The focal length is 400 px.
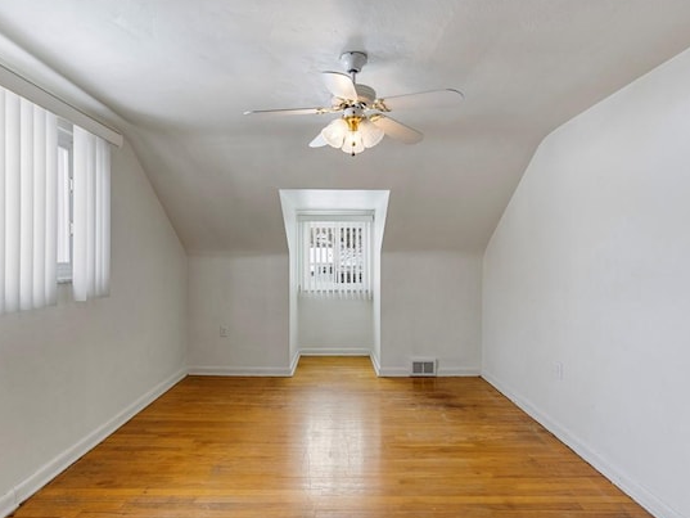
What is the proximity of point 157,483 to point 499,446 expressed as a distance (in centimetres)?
216

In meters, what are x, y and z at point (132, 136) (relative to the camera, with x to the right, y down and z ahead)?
(-1.62, -0.93, 3.09)

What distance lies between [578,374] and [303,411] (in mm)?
2064

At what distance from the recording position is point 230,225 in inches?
158

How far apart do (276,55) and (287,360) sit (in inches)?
126

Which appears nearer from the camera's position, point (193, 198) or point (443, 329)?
point (193, 198)

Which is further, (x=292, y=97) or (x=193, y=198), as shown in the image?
(x=193, y=198)

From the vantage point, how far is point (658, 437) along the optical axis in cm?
201

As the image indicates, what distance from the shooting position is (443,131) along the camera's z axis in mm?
2979

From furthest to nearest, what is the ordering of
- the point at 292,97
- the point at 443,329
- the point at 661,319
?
the point at 443,329
the point at 292,97
the point at 661,319

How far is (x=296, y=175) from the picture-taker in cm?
355

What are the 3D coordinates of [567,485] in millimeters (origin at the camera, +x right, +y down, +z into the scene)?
(1251, 1275, 2259)

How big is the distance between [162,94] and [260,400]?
2562 mm

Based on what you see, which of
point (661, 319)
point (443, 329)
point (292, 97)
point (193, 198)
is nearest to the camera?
point (661, 319)

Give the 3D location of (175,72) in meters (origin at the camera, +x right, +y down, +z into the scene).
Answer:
(-0.89, -0.98, 2.13)

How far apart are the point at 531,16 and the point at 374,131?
809mm

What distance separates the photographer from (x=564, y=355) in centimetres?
284

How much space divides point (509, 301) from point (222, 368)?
9.95 feet

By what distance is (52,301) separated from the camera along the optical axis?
2.28 m

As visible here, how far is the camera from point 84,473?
235 cm

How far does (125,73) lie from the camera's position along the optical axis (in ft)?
7.08

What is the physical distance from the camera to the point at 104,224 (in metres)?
2.76

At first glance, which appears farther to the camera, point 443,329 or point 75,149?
point 443,329
